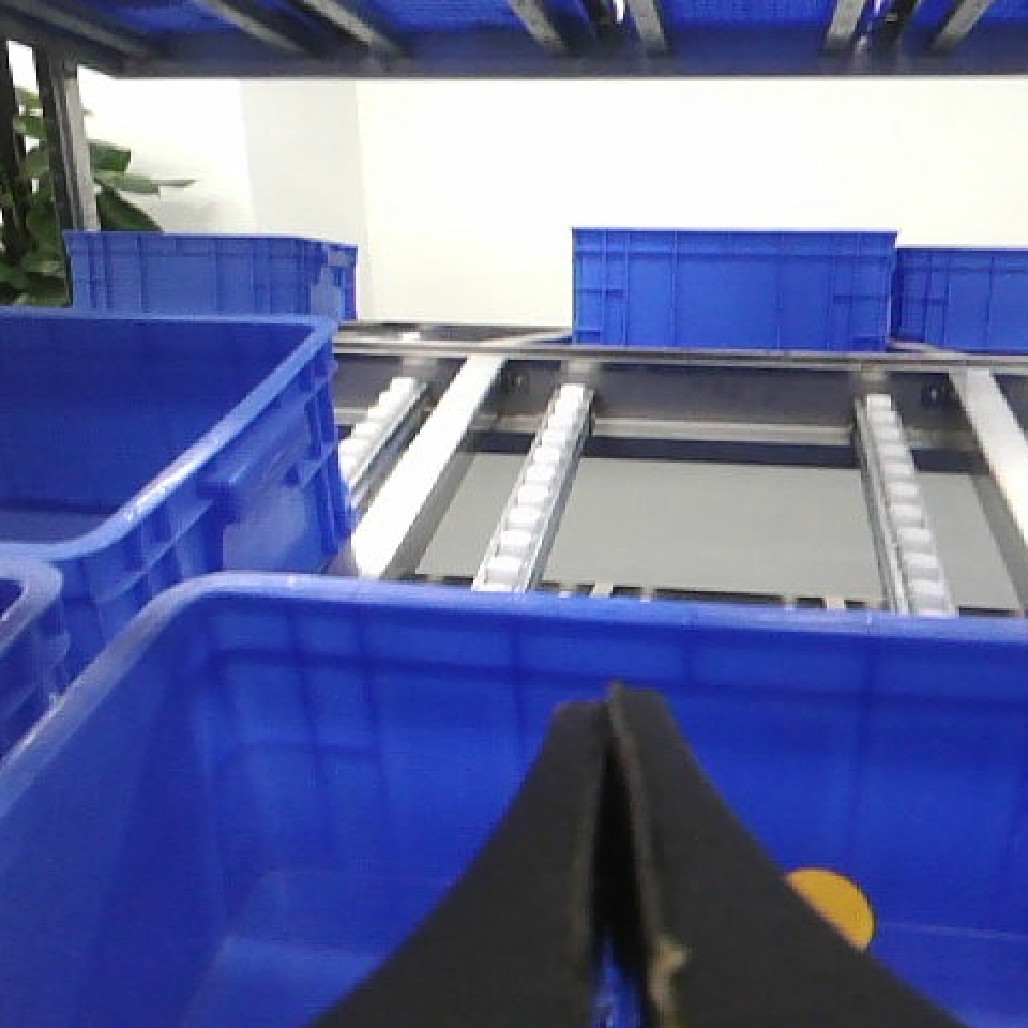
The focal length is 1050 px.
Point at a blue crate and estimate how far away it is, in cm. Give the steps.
Position in the image: (716, 290)
Edge pixels: (574, 288), (887, 291)
Apparent span = sqrt((887 - 574)**2 + (291 - 288)**2) = 313 px
Actual span ~ 38.3 cm
Depth = focal length * actual span / apparent span = 1050 * 38.3 / 313 = 128.5 cm
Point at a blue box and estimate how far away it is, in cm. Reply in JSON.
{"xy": [988, 300], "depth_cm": 151.4}
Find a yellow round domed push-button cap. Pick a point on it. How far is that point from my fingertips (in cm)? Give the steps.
Where the fingertips would meet: at (609, 776), depth ~ 11.7 cm
Yellow round domed push-button cap: at (836, 898), depth ~ 37.7 cm
Forward = object depth - fingertip depth = 37.7 - 11.7 = 26.0 cm
Right of the fingertips ~ 8.3 cm
Down from the fingertips ~ 11.4 cm
Straight-line distance = sqrt(forward**2 + right**2 + down**2) = sqrt(26.0**2 + 8.3**2 + 11.4**2) = 29.6 cm
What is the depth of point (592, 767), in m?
0.10
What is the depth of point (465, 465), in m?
0.89
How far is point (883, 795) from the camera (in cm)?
42.0
